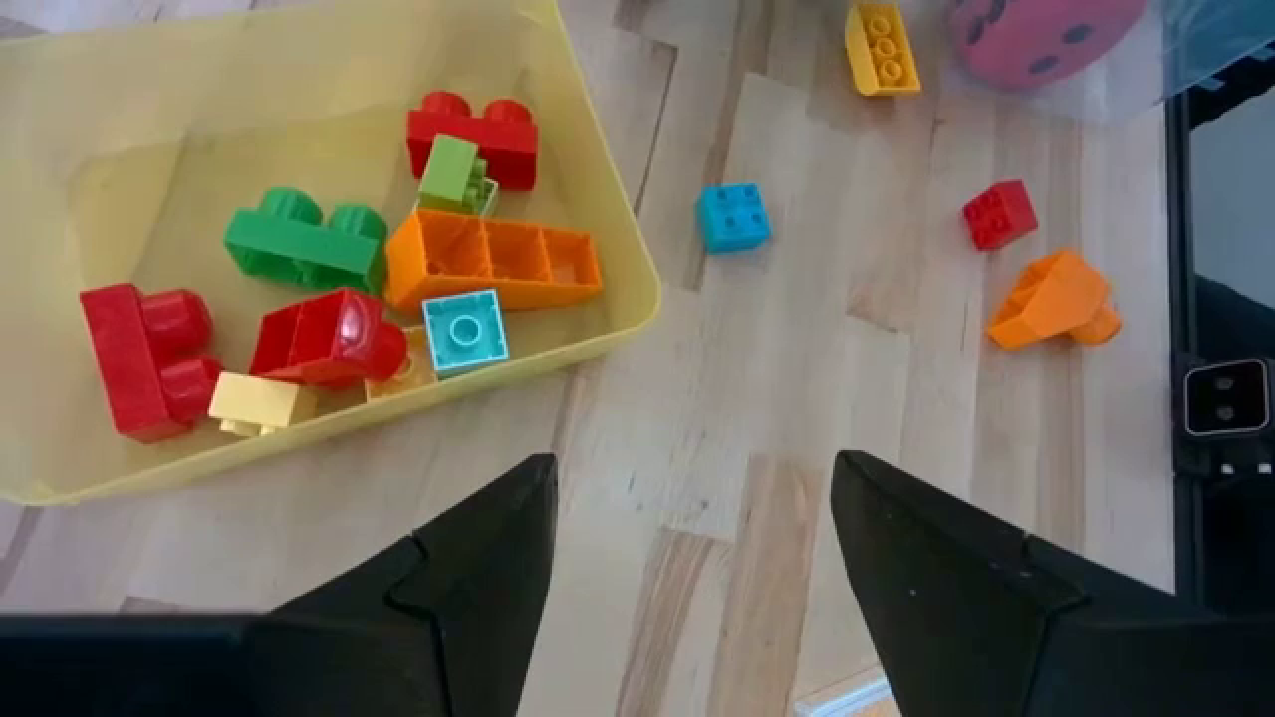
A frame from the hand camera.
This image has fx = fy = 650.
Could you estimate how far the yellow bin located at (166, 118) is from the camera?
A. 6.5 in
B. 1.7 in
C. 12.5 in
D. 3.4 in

C

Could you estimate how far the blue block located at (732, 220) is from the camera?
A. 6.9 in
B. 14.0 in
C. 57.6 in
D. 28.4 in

B

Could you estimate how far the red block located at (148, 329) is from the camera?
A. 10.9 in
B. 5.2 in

A

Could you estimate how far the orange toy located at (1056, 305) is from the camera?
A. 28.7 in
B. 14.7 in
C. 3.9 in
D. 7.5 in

B

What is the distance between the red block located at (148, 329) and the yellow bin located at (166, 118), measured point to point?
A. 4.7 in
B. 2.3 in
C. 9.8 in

A

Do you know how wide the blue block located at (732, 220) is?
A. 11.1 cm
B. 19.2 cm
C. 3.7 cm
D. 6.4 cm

C

